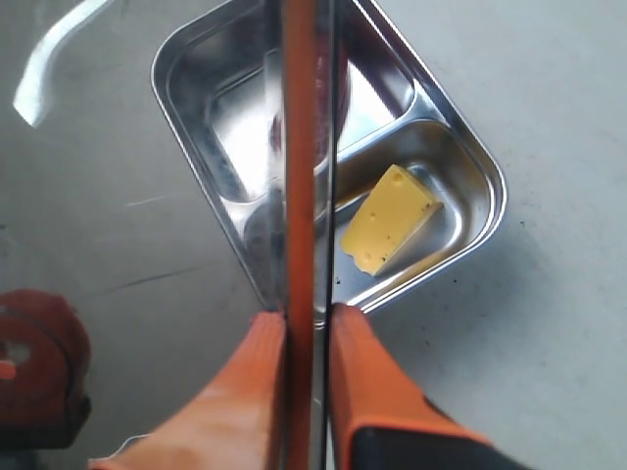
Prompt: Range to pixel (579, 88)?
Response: 0.331 meters.

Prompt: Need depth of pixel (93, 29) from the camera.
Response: 0.402 meters.

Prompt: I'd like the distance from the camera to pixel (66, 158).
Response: 0.372 meters.

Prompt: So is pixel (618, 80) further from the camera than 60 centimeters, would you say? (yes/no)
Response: No.

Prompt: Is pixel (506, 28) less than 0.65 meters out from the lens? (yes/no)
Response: Yes.

